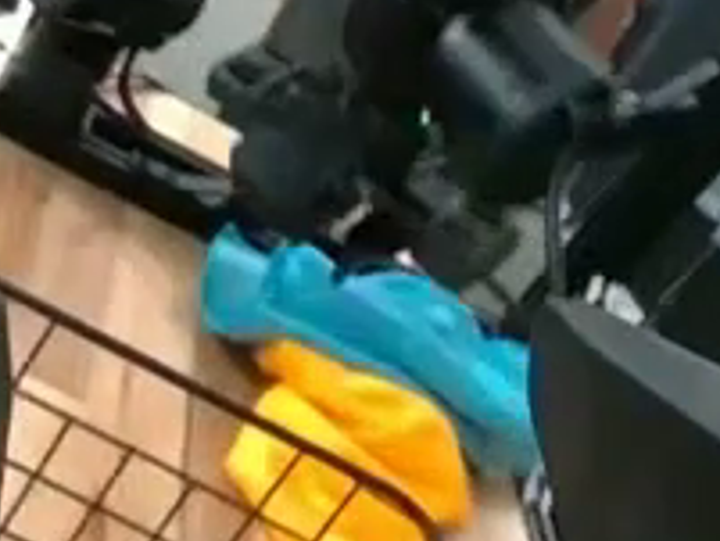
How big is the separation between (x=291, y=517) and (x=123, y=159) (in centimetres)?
27.7

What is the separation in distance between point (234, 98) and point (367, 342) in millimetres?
159

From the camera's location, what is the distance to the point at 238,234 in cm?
73.4

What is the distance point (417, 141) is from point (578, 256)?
266 millimetres

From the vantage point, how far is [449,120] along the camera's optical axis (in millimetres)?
518

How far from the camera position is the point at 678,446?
0.09 m

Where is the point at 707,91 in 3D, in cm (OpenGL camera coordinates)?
(21.0, 11.2, -74.6)

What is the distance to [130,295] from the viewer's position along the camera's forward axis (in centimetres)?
66.0

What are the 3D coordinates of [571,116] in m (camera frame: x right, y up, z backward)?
(0.085, 0.065, -0.496)

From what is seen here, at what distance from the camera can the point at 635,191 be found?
78.2 cm

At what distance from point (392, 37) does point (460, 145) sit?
0.06 m

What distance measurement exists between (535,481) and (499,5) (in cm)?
33.7

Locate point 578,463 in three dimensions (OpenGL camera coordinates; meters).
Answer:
(0.017, -0.016, -0.101)

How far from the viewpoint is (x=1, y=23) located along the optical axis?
77.4 centimetres

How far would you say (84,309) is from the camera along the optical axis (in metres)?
0.62

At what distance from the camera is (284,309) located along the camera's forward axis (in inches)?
26.14

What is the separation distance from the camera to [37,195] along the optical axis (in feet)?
2.23
